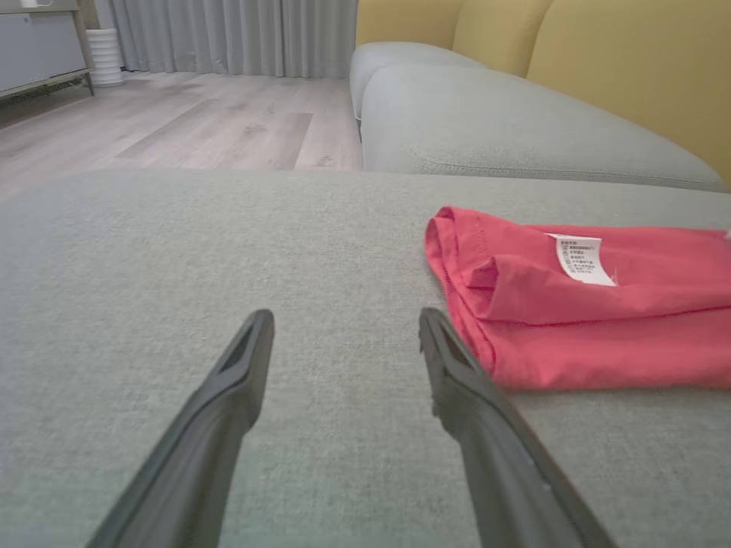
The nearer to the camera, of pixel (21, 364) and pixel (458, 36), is pixel (21, 364).
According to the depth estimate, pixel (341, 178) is 36.2 centimeters from the camera.
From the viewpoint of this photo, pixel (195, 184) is 34.1 centimeters away.
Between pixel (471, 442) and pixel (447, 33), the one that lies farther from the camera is pixel (447, 33).
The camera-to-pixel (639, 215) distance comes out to 32.5 centimeters.
